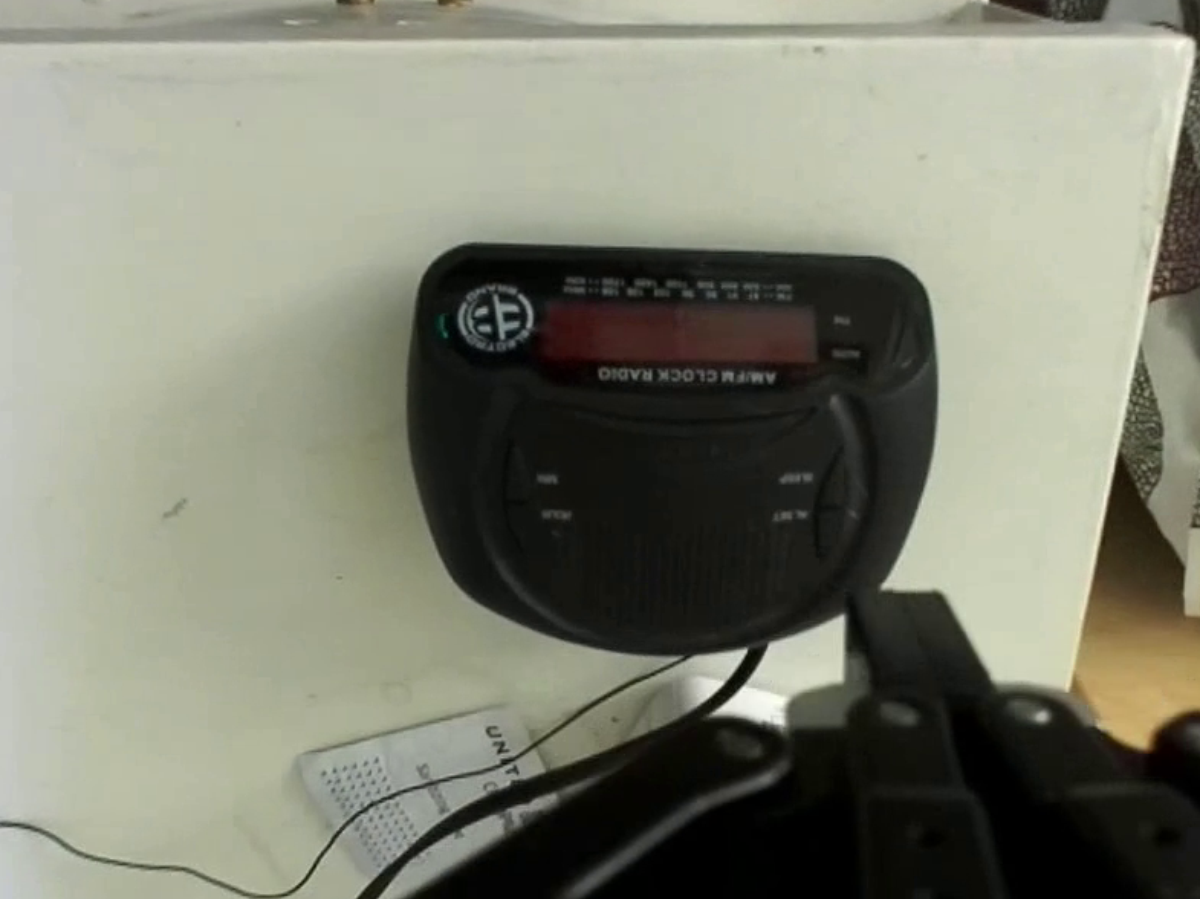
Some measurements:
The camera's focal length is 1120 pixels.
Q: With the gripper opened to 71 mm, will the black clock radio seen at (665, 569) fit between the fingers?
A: No
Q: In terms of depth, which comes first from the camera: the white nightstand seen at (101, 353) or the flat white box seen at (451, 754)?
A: The white nightstand
